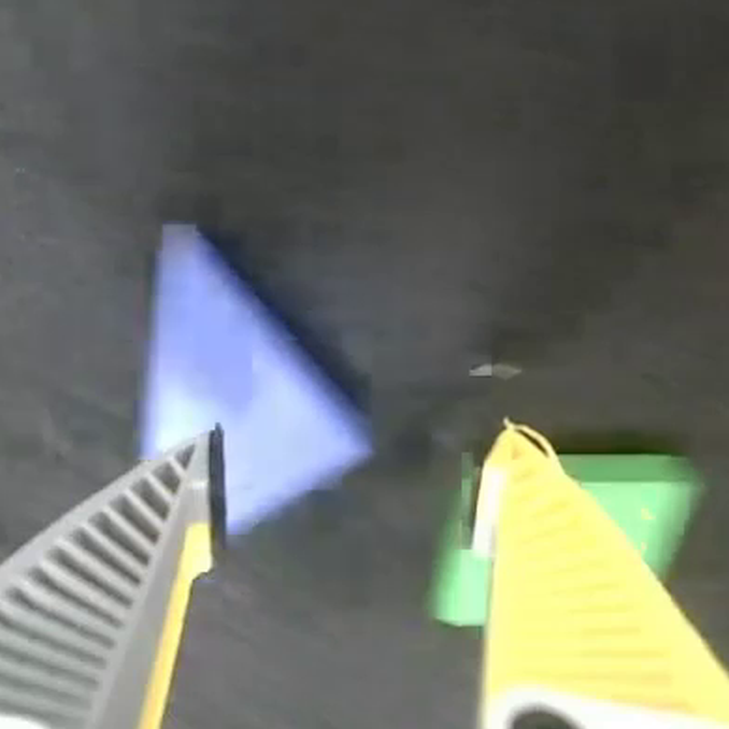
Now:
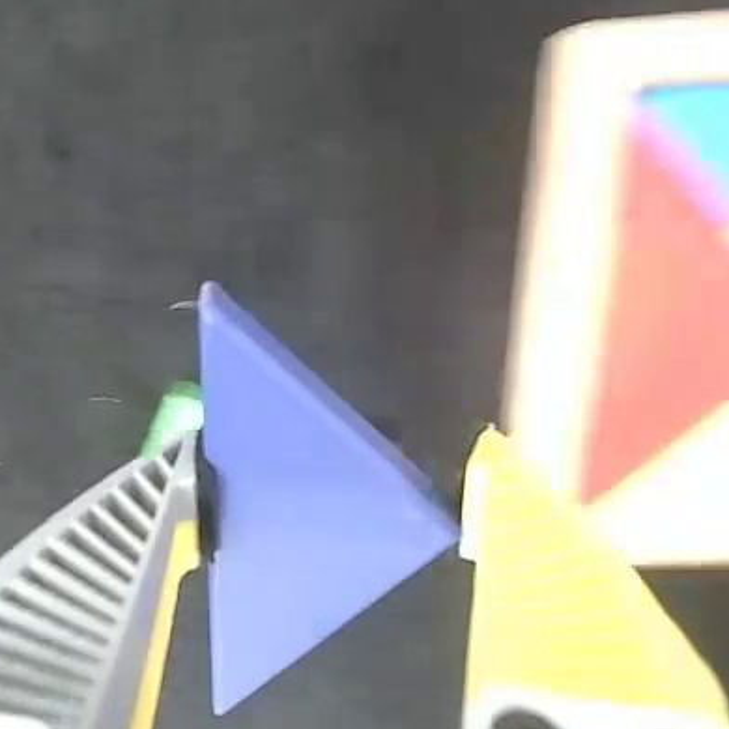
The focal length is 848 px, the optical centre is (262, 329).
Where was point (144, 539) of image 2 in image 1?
on the gripper
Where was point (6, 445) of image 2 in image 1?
[287, 578]
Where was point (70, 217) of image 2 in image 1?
[327, 294]
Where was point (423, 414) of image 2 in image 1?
out of view
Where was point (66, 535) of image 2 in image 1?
on the gripper
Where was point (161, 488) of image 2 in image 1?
on the gripper
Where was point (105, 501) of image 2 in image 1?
on the gripper
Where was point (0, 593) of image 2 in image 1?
on the gripper
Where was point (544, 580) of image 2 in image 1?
on the gripper
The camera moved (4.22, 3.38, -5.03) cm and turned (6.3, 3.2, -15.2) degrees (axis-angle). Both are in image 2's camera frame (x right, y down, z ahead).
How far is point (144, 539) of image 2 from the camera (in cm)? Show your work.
Match in image 1: it moves with the camera, so can't triangulate
Depth ≈ 10.7 cm
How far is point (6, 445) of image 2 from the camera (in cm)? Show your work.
Match in image 1: (287, 578)
Lens distortion: small
Without the rotation = (287, 578) rotated by (-6.3, -3.2, 15.2) degrees = (159, 674)
Disparity in y = 674 - 445 = 229 px
Pixels from centre = 674 - 329 = 345 px
Depth = (focal length × move down - pixels from centre × move ahead) / disparity = (848 × 3.38 - 345 × (-5.03)) / 229 = (2866.24 - (-1735.35)) / 229 = 4601.59 / 229 = 20.1 cm
